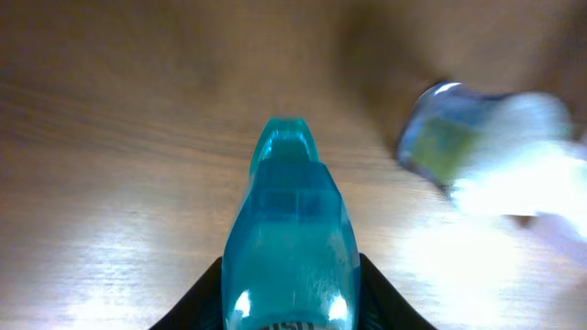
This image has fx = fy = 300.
Now find how far the spot at <89, 82> is from the spot at <194, 24>. In mm, please. Roughly is fine. Just the number. 101
Which would the camera see as farther away: the spot at <296, 299> or the spot at <194, 24>? spot at <194, 24>
Say the depth of the spot at <94, 145>. In mm, please. Roughly is fine. Just the number. 260
The spot at <89, 82> is how far from the camera (mm)? Roughly is fine. Just the number. 244
Is distance camera to the spot at <201, 179> smaller than 100 mm? Nope.
